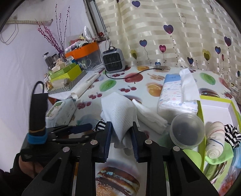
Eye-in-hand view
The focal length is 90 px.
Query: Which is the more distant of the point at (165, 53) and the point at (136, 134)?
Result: the point at (165, 53)
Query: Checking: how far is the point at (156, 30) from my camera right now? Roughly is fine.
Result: approx. 40 centimeters
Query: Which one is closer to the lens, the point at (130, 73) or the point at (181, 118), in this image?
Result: the point at (181, 118)
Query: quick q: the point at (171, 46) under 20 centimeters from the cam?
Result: no
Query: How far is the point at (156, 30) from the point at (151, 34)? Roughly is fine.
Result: approx. 4 centimeters
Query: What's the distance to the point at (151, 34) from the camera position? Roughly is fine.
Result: approx. 42 centimeters
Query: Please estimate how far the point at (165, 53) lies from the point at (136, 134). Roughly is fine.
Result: approx. 56 centimeters
